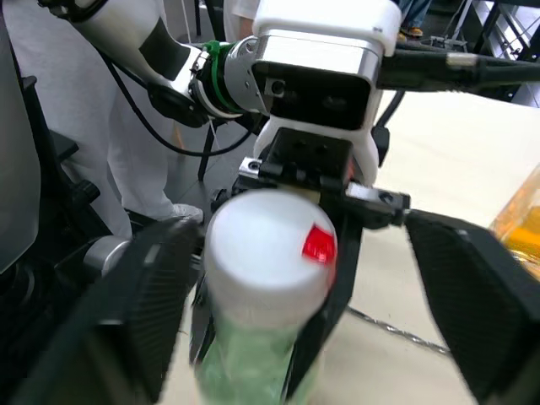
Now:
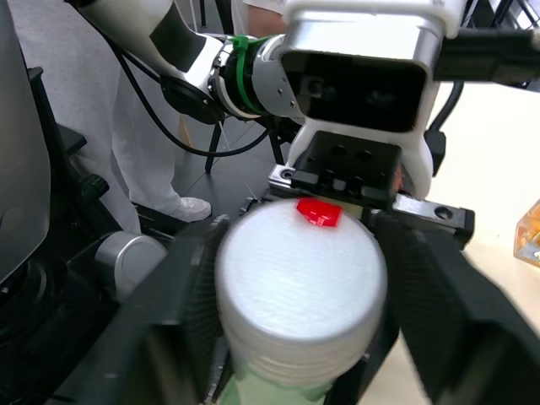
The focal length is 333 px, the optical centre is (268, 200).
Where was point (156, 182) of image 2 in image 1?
[149, 189]
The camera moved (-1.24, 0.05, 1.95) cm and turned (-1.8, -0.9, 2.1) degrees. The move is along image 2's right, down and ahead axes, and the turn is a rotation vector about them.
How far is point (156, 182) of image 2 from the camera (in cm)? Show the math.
Match in image 1: (149, 189)
Lens distortion: small
Corrected for the turn = (149, 189) rotated by (1.8, 0.9, -2.1) degrees = (154, 183)
Parallax in x = 154 - 156 = -2 px, too small to triangulate
Estimated depth ~ 98.5 cm
